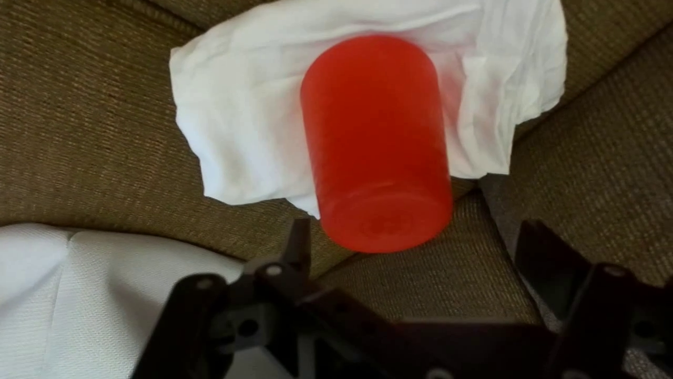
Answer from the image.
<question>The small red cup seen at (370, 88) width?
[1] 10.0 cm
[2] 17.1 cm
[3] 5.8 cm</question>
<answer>3</answer>
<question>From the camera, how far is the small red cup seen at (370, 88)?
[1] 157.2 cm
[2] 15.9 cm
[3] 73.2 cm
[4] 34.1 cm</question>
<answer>2</answer>
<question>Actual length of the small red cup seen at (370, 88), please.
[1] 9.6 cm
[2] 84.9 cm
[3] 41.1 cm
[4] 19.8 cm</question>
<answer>1</answer>
